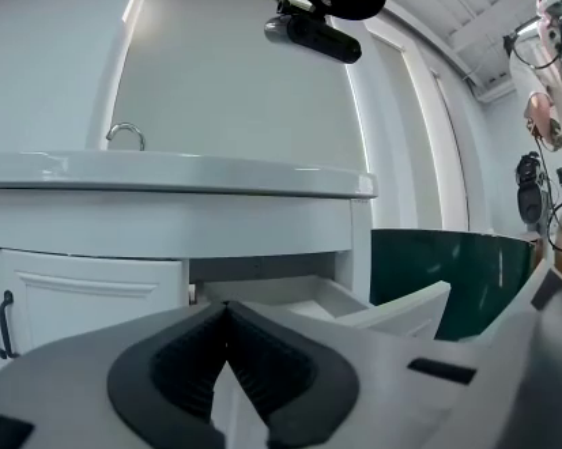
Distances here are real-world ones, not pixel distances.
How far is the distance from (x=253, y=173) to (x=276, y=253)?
0.124 metres

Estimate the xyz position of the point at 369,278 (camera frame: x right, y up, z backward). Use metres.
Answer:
(0.171, -0.102, -0.395)

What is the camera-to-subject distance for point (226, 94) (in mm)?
917

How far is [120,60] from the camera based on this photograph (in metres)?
0.643

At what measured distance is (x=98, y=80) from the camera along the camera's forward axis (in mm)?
509

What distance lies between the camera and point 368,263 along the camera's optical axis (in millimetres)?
394

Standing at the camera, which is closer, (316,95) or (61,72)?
(61,72)

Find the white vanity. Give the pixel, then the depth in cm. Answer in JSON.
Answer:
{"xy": [131, 173], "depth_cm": 20.5}

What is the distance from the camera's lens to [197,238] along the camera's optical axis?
0.260 m

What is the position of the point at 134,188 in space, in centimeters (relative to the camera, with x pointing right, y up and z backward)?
(-18.7, 4.5, -21.7)

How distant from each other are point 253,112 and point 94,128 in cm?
77.1

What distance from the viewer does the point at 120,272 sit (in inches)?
8.38

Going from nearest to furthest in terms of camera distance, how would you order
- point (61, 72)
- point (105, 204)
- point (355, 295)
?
1. point (105, 204)
2. point (355, 295)
3. point (61, 72)

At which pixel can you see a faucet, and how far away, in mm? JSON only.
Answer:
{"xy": [125, 125], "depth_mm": 484}

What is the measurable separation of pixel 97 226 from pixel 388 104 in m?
1.658

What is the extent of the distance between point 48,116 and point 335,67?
172.5 centimetres

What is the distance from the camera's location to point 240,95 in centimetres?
94.9

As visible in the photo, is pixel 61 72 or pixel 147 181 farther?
pixel 61 72

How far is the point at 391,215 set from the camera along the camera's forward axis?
3.955 feet
